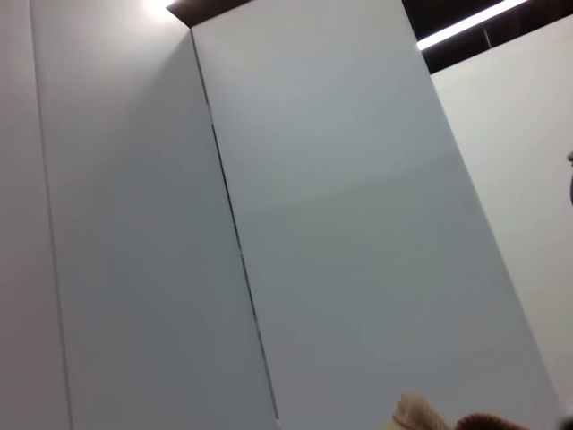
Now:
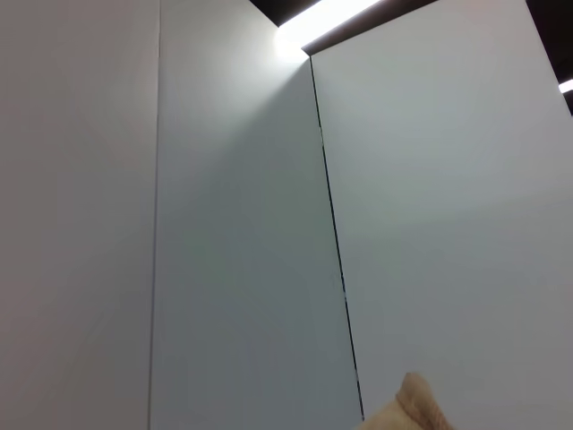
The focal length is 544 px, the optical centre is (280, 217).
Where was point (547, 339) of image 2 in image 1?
[423, 296]
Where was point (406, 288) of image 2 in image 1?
[300, 259]
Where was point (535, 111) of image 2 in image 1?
[407, 88]
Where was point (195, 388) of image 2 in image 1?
[106, 386]
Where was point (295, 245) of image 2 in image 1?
[193, 227]
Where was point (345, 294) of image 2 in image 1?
[245, 272]
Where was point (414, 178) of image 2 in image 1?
[301, 154]
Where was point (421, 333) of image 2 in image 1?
[315, 300]
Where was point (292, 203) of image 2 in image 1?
[186, 185]
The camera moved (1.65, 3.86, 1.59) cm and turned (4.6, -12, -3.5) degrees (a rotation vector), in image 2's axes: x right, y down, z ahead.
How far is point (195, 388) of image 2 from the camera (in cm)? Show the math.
Match in image 1: (106, 386)
Lens distortion: small
With the camera's turn undone = (106, 386) rotated by (-4.6, 12, 3.5) degrees = (211, 419)
Parallax in y = 419 - 388 = 31 px
Pixels from centre = 419 - 217 = 202 px
Depth = (focal length * move down - pixels from centre * move ahead) / parallax = (544 * 3.86 - 202 * 1.59) / 31 = (2099.84 - 321.18) / 31 = 1778.66 / 31 = 57.4 cm
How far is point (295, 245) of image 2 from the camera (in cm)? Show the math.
Match in image 1: (193, 227)
Lens distortion: small
With the camera's turn undone = (193, 227) rotated by (-4.6, 12, 3.5) degrees = (306, 269)
Parallax in y = 269 - 245 = 24 px
Pixels from centre = 269 - 217 = 52 px
Depth = (focal length * move down - pixels from centre * move ahead) / parallax = (544 * 3.86 - 52 * 1.59) / 24 = (2099.84 - 82.68) / 24 = 2017.16 / 24 = 84.0 cm
